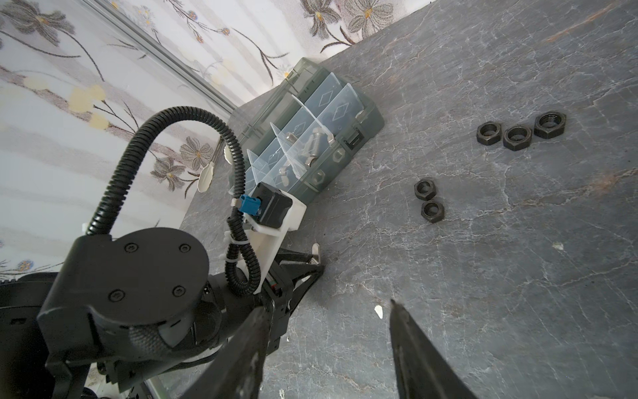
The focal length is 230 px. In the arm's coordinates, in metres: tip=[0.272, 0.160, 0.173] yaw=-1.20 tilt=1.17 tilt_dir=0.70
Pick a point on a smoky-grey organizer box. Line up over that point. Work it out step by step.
Smoky-grey organizer box: pixel (315, 122)
Spot straight below the gripper: (436, 336)
Error right in the picture ~ -0.093 m
Error up in the picture ~ 0.277 m
Picture right, in the arm's axes = (cos(yaw), sin(yaw)) = (cos(-1.20), sin(-1.20)) = (0.362, -0.932)
Picture up, in the arm's axes = (-sin(yaw), cos(yaw)) = (0.932, 0.362)
Move = error right * picture right + error up * picture up = -0.093 * (0.362, -0.932) + 0.277 * (0.932, 0.362) = (0.224, 0.187) m
Target = tip + move = (0.272, 0.160) + (0.224, 0.187) = (0.496, 0.347) m
Distance to move = sqrt(0.224**2 + 0.187**2) = 0.292 m
Already lined up (within 0.02 m)? 0.292 >= 0.02, so no
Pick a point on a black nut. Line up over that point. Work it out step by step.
Black nut: pixel (550, 121)
Spot straight below the gripper: (436, 336)
Error right in the picture ~ 0.149 m
Error up in the picture ~ 0.160 m
Picture right, in the arm's axes = (cos(yaw), sin(yaw)) = (cos(-1.20), sin(-1.20)) = (0.362, -0.932)
Picture up, in the arm's axes = (-sin(yaw), cos(yaw)) = (0.932, 0.362)
Move = error right * picture right + error up * picture up = 0.149 * (0.362, -0.932) + 0.160 * (0.932, 0.362) = (0.203, -0.081) m
Target = tip + move = (0.272, 0.160) + (0.203, -0.081) = (0.475, 0.079) m
Distance to move = sqrt(0.203**2 + (-0.081)**2) = 0.219 m
Already lined up (within 0.02 m)? 0.219 >= 0.02, so no
